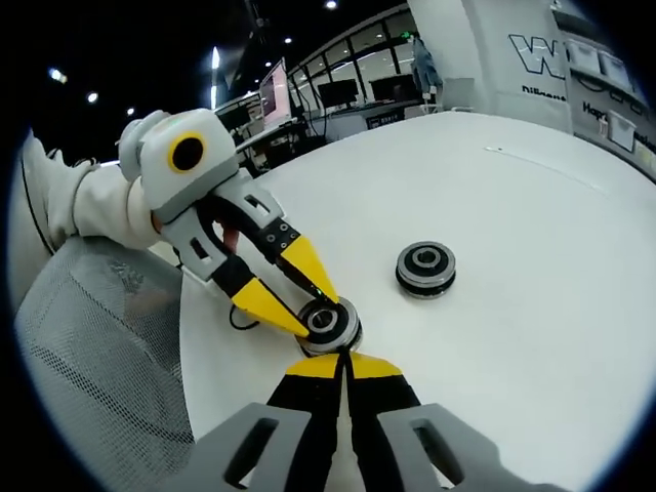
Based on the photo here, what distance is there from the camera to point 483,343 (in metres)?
0.100

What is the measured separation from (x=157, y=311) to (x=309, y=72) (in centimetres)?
583.8

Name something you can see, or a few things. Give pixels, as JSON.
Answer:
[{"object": "mesh chair", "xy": [93, 339]}]

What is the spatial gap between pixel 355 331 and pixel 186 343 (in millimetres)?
175

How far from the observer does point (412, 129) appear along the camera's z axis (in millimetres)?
553

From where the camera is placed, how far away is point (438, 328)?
0.120 metres

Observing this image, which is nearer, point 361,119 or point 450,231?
point 450,231

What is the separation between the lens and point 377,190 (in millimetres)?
285

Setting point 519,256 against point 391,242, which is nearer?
point 519,256

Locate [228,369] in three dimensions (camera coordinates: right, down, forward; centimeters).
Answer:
(-8.5, 9.1, 13.5)

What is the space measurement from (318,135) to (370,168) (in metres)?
2.509

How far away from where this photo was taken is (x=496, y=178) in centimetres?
23.0

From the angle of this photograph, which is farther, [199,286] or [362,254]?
[199,286]

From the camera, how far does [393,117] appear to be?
1.917 metres

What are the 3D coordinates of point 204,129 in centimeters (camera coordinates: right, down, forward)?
(-8.5, -7.9, 10.4)

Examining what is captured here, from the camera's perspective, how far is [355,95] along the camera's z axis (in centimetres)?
222.9

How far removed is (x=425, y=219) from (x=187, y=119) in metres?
0.222

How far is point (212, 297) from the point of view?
211mm
